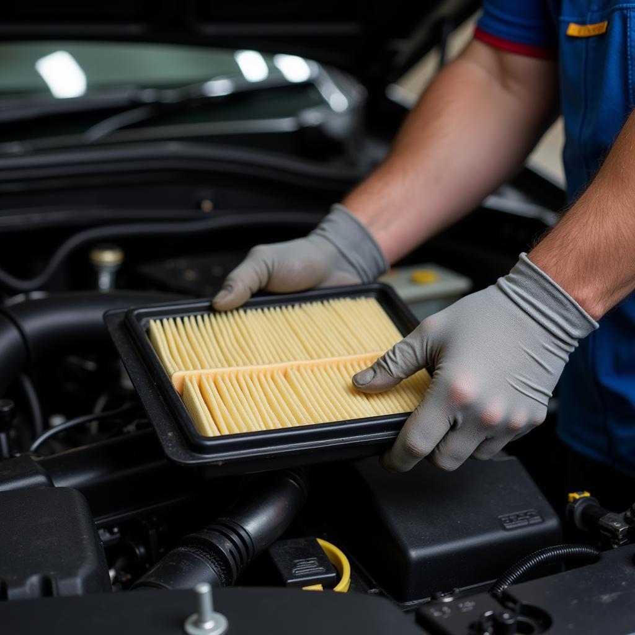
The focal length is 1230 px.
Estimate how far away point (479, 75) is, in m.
1.259
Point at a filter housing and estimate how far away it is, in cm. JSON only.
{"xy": [262, 441], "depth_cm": 86.9}
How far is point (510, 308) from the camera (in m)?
0.962
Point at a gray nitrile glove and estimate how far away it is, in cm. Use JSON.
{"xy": [482, 368], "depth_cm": 93.3}
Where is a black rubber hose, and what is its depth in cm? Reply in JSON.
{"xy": [232, 534], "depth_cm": 91.7}
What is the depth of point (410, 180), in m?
1.223
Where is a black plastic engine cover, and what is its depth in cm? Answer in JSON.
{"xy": [438, 523], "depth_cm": 94.5}
